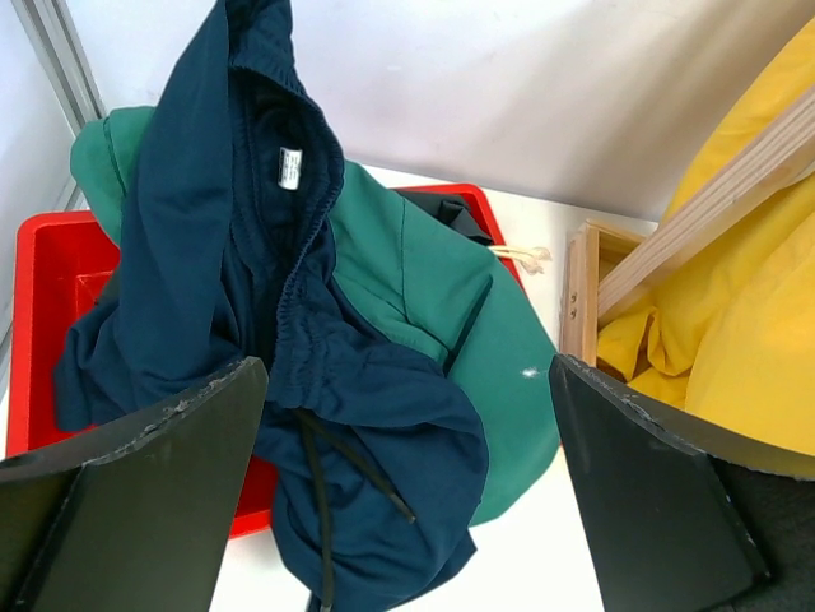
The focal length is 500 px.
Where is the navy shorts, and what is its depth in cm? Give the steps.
Location: (242, 255)
Edges: (58, 417), (339, 289)
Span in the image = sqrt((339 - 58)**2 + (417 - 289)**2) = 309 px
Real span ~ 23.7 cm
Depth = focal length * real span / span in the image = 500 * 23.7 / 309 = 38.3 cm
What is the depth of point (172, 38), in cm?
49.6
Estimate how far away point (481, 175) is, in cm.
64.2
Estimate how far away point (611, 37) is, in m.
0.470
